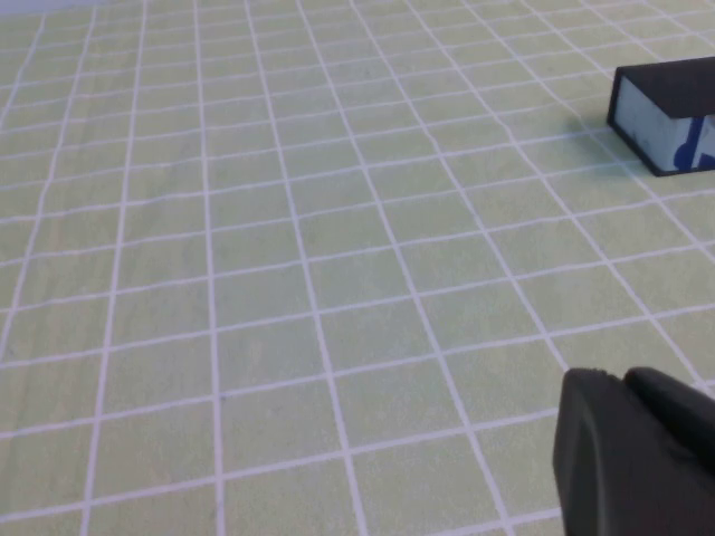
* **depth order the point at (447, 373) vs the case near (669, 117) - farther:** case near (669, 117)
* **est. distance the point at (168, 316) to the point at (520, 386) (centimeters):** 16
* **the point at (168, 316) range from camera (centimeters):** 31
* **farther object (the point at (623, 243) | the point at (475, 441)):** point at (623, 243)
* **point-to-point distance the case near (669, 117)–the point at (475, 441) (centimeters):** 22
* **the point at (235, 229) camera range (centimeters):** 36
